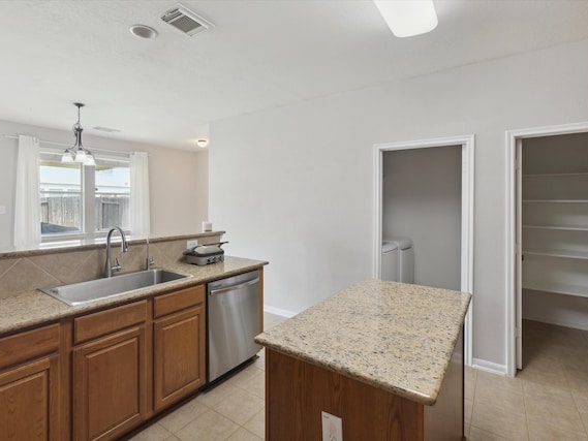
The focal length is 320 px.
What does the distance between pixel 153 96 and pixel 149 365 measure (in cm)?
287

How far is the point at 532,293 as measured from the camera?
12.8 ft

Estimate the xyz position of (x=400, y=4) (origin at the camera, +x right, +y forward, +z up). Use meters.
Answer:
(0.56, 1.71, 1.14)

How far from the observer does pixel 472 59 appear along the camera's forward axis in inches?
106

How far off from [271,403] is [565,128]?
9.23 feet

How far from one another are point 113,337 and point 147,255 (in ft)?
2.85

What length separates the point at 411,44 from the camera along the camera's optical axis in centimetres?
245

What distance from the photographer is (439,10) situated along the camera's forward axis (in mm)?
2035

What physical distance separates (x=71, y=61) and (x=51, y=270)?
5.93 feet

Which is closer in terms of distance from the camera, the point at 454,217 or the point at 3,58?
the point at 3,58

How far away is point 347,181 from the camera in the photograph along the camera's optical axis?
11.3ft

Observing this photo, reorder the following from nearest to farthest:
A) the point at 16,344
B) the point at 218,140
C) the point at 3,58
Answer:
the point at 16,344
the point at 3,58
the point at 218,140

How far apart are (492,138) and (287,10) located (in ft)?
6.37

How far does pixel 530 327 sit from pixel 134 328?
161 inches

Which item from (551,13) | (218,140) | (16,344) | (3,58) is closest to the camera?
(16,344)

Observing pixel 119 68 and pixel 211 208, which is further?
pixel 211 208

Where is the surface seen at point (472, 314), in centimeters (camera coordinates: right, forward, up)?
(155, 284, -82)

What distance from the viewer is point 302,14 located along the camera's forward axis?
205cm

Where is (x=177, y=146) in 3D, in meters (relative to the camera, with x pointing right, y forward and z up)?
(-2.43, 6.49, 1.54)

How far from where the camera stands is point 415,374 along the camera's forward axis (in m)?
1.04

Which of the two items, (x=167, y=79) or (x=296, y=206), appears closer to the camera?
(x=167, y=79)

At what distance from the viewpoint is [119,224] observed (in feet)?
19.6

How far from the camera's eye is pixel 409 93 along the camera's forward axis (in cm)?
307
